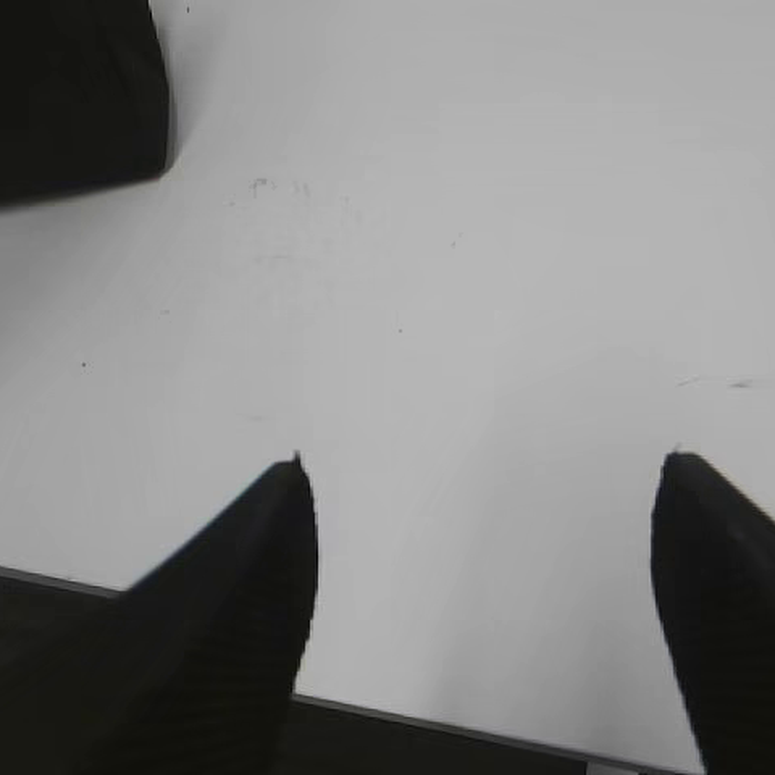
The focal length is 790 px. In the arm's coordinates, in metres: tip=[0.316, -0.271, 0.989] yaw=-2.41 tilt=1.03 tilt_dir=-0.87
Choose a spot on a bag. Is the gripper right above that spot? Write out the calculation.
Bag: at (67, 97)
Spot straight below the gripper: (458, 757)
Gap right in the picture: about -0.201 m
Gap up in the picture: about 0.296 m
Picture right, in the arm's axes = (cos(yaw), sin(yaw)) = (cos(-2.41), sin(-2.41)) = (-0.744, -0.668)
Picture up, in the arm's axes = (-sin(yaw), cos(yaw)) = (0.668, -0.744)
Move = gap right * picture right + gap up * picture up = -0.201 * (-0.744, -0.668) + 0.296 * (0.668, -0.744) = (0.347, -0.086) m
New position = tip + move = (0.316, -0.271) + (0.347, -0.086) = (0.663, -0.357) m
Length of the move = sqrt(0.347^2 + (-0.086)^2) = 0.357 m
Lined up (within 0.02 m)? 0.357 >= 0.02, so no
